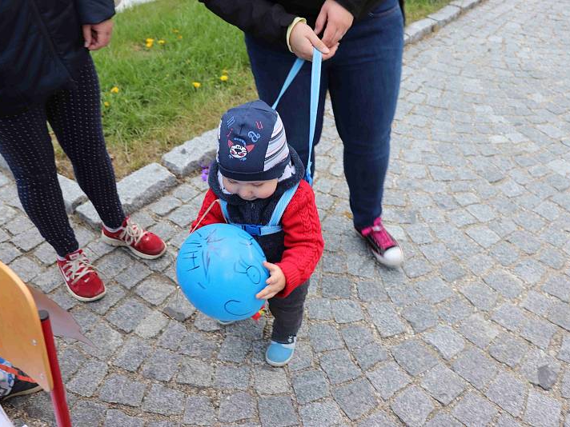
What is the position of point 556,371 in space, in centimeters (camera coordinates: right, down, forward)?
(128, 75, 239)

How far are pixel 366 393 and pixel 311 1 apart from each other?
1.69 m

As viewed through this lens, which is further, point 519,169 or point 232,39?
point 232,39

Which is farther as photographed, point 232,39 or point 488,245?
point 232,39

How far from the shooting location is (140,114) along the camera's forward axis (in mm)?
3828

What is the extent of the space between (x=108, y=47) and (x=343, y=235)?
3.06m

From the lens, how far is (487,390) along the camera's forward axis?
2290 mm

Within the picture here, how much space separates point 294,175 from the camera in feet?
5.75

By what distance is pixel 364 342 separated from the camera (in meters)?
2.48

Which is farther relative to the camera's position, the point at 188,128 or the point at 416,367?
the point at 188,128

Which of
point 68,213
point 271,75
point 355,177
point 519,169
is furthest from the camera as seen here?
point 519,169

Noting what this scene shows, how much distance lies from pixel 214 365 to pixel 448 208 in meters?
1.88

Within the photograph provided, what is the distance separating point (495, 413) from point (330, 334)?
801 millimetres

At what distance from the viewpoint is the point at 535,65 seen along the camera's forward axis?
5162 mm

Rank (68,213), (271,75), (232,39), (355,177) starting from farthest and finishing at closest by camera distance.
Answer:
(232,39) → (68,213) → (355,177) → (271,75)

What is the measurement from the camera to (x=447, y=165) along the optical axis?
12.2 feet

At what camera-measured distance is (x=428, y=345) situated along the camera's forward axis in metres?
2.48

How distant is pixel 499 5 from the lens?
6.66 metres

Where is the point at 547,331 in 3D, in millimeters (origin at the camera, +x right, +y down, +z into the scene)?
(1331, 600, 2567)

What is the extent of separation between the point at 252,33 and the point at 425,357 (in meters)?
1.69

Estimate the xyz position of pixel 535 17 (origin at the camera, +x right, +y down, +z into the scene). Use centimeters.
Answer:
(311, -245, 628)

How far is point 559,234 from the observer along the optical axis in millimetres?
3156

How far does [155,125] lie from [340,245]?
1.78 meters
